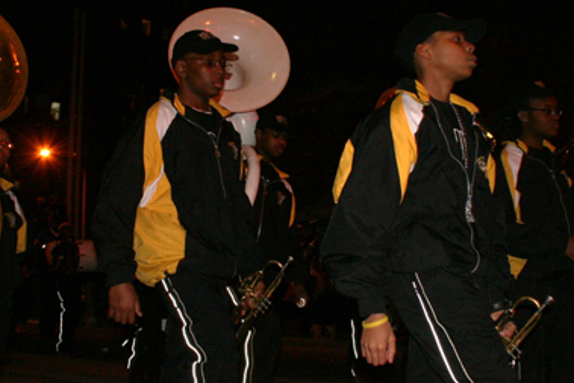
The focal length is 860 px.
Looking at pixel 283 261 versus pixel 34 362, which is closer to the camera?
pixel 283 261

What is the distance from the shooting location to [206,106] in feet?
14.6

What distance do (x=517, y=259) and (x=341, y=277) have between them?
1.95 meters

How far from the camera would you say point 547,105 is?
16.3 feet

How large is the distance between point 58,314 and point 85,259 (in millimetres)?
887

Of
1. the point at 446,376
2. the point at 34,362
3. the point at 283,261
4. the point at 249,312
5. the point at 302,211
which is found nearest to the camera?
the point at 446,376

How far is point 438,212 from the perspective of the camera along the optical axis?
123 inches

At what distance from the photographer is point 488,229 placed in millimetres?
3282

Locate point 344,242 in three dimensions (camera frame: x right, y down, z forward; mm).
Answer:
(205, 183, 3051)

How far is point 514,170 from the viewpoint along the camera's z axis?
4.72 m

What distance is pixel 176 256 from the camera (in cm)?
402

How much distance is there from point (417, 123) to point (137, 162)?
1.52m

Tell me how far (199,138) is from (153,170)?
0.28m

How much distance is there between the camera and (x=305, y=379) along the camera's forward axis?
898 centimetres

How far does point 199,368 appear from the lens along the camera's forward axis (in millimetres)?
3863

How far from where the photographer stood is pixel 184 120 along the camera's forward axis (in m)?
4.22

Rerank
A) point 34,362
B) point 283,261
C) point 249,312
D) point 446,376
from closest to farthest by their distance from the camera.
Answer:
point 446,376
point 249,312
point 283,261
point 34,362

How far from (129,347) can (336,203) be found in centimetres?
694

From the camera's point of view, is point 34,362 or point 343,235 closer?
point 343,235

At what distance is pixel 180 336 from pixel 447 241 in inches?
57.1

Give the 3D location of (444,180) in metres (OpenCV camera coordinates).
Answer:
(0.58, -0.04, 3.15)

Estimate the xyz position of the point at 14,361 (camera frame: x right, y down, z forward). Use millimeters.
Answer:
(-3375, 2104, 10779)

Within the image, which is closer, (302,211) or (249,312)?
(249,312)
